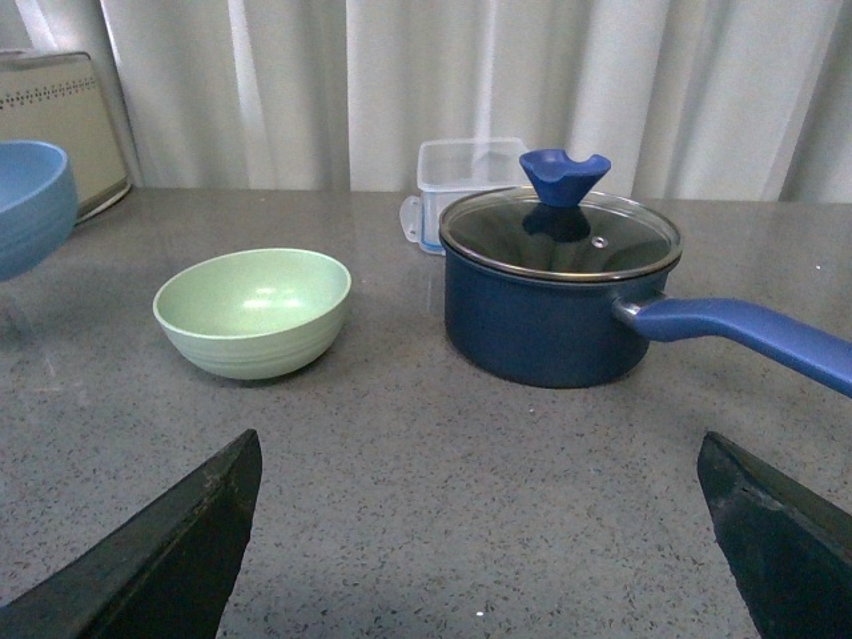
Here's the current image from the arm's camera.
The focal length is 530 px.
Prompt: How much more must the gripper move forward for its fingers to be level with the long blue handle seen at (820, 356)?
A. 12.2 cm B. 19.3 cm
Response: A

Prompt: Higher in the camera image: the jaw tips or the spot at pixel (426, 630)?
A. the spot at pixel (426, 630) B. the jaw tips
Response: B

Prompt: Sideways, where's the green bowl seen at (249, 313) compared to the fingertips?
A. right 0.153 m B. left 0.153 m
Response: B

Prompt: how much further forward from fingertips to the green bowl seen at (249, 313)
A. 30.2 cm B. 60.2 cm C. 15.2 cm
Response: A

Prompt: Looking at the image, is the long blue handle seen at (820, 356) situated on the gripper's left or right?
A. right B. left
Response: A

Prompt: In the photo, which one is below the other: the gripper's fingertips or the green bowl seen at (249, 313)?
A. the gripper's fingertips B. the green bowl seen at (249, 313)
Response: A

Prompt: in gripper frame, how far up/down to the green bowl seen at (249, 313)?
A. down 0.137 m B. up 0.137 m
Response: A

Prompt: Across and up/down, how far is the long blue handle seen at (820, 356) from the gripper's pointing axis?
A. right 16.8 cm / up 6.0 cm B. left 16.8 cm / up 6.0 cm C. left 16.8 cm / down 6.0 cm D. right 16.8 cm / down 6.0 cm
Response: D

